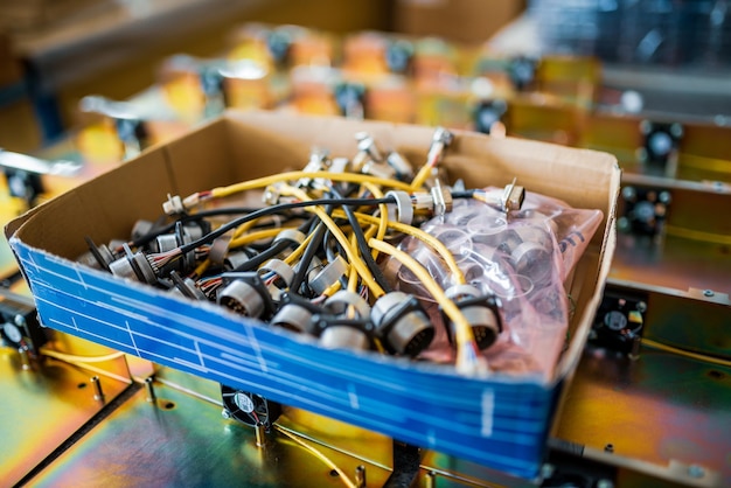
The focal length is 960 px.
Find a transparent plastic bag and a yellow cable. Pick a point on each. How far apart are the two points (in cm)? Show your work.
Transparent plastic bag: pixel (506, 274), depth ≈ 60.4 cm
Yellow cable: pixel (306, 174), depth ≈ 68.5 cm
Gap across the image ≈ 14.7 cm
Depth gap = 68.5 − 60.4 = 8.1 cm
Total distance = √(gap across the image² + depth gap²) = √(14.7² + 8.1²) = 16.8 cm
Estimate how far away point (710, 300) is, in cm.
63.4
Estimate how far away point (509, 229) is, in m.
0.63
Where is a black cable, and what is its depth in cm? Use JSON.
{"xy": [278, 210], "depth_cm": 66.1}
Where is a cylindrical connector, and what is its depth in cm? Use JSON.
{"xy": [402, 323], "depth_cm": 54.0}
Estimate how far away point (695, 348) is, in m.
0.66
